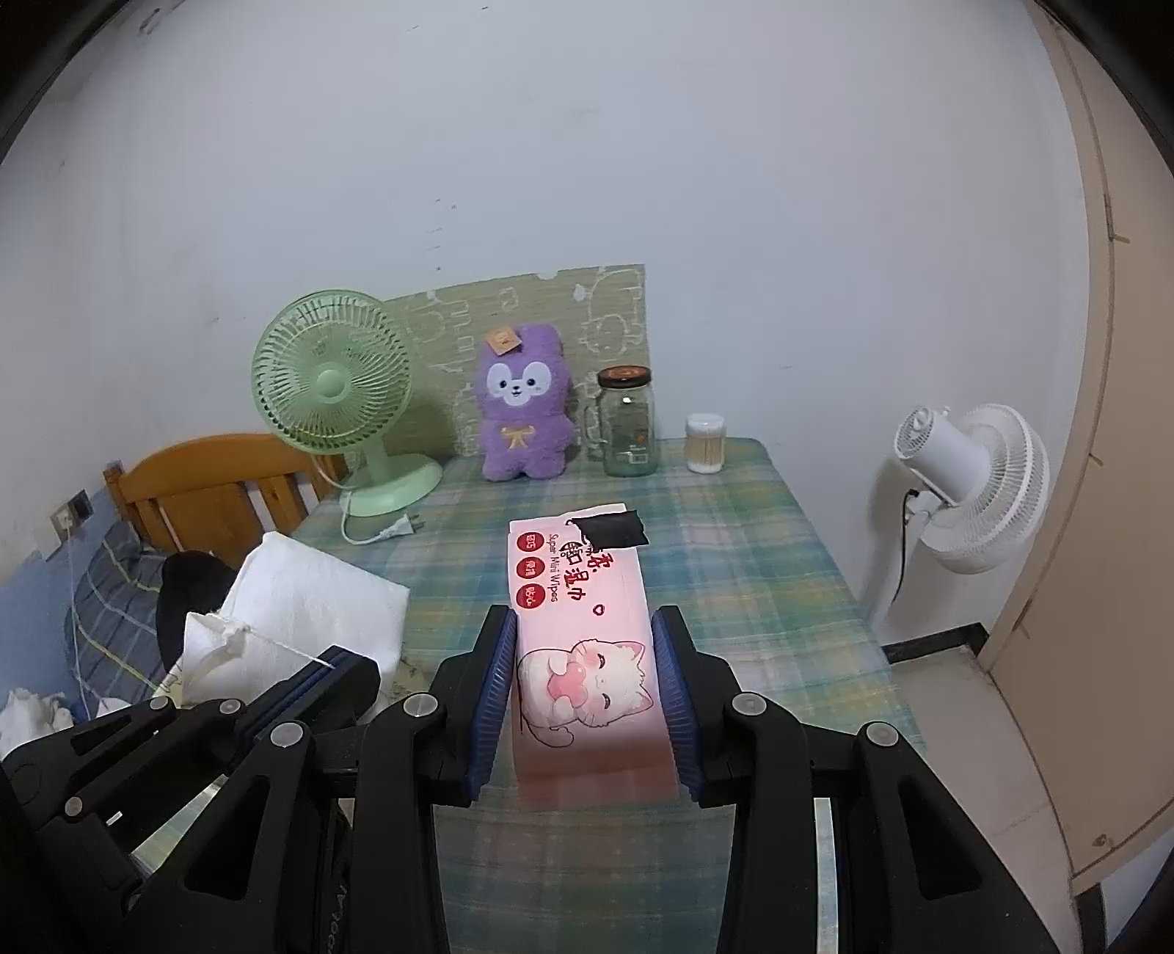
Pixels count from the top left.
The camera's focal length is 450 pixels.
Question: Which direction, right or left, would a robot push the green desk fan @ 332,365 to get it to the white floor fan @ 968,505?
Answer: right

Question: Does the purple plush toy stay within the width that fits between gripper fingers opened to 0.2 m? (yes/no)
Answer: yes

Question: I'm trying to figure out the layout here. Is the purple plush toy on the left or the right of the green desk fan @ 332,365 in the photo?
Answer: right

